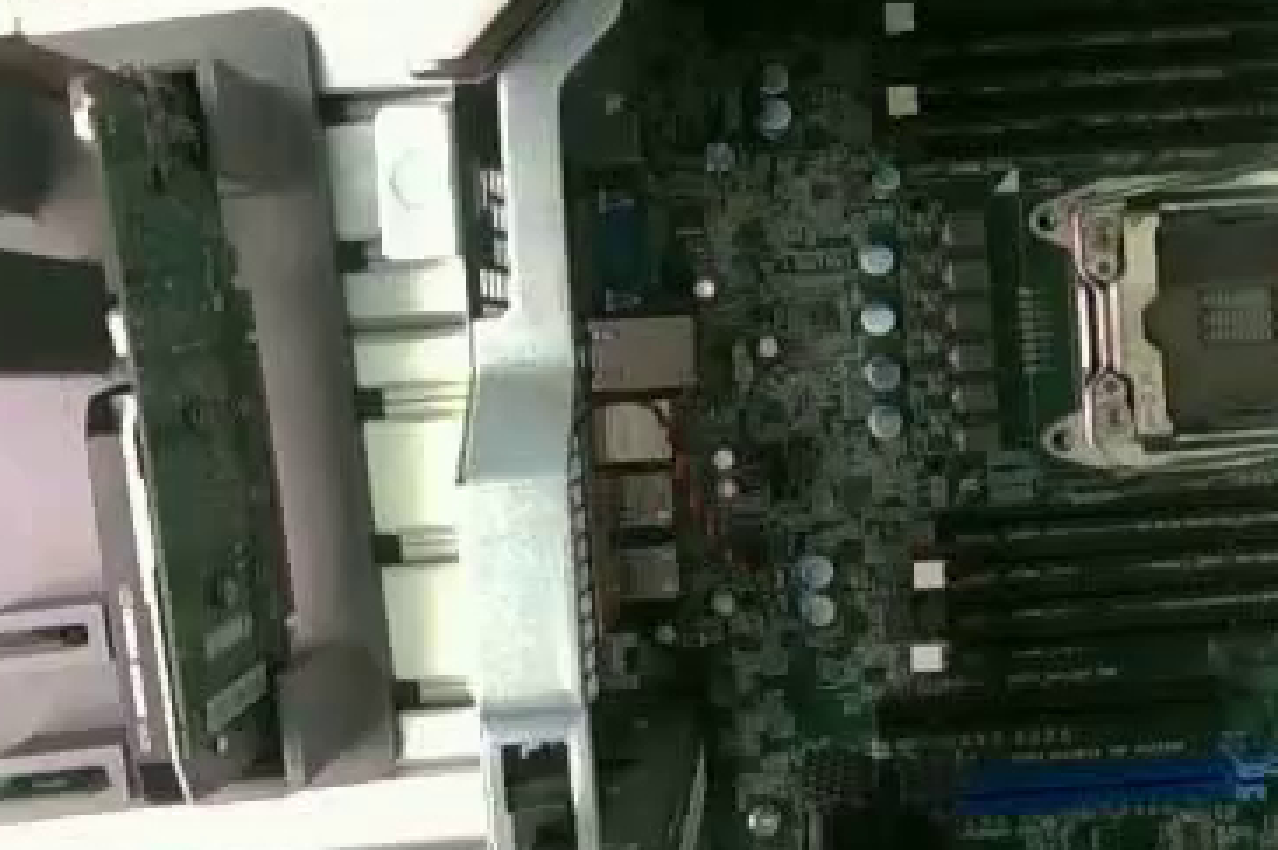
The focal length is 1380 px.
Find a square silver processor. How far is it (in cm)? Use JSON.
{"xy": [1241, 330], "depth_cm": 35.0}
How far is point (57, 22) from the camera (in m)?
0.368
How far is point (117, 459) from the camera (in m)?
0.289
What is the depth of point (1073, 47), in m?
0.348
